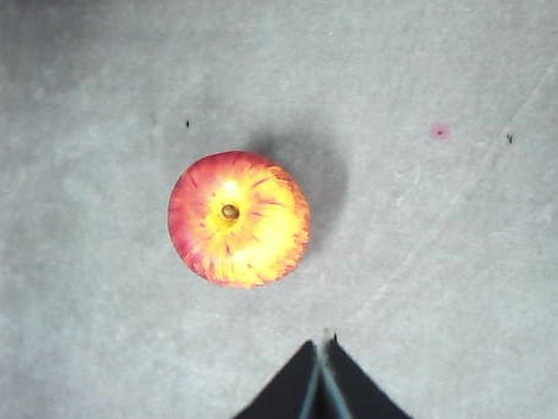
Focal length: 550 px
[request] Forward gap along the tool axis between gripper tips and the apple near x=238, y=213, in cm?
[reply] 15.6 cm
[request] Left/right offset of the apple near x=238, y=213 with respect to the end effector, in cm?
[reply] 4.3 cm left
